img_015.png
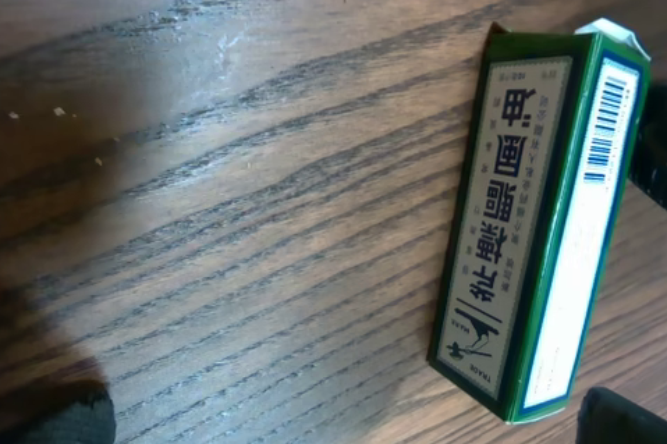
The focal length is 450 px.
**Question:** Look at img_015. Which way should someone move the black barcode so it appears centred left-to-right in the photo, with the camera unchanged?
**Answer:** Left

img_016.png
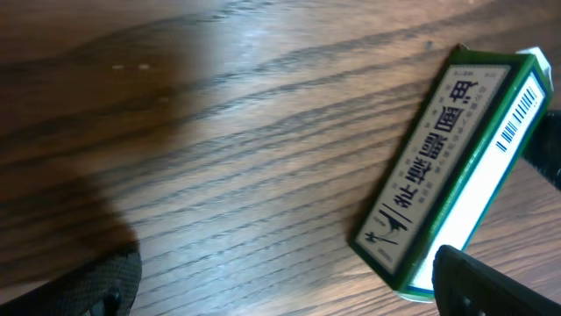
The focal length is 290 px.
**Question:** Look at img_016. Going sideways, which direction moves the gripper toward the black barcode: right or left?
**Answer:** Right

